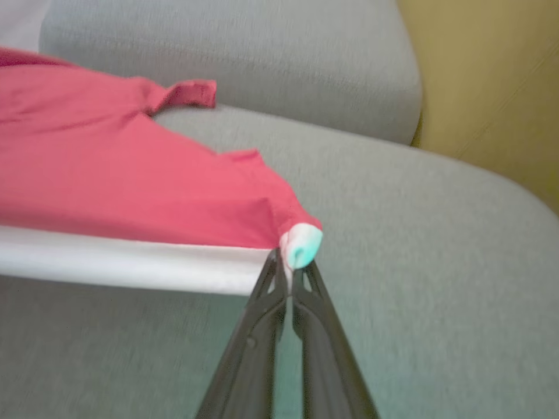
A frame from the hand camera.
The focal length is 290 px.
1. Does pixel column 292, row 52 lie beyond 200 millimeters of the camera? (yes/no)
Yes.
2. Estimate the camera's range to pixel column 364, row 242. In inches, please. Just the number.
8.6
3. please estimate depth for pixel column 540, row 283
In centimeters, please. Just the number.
23.8
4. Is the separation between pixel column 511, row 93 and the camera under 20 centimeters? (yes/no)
No.
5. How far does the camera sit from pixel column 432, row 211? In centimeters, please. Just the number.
25.8
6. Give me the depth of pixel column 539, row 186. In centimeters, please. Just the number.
38.2
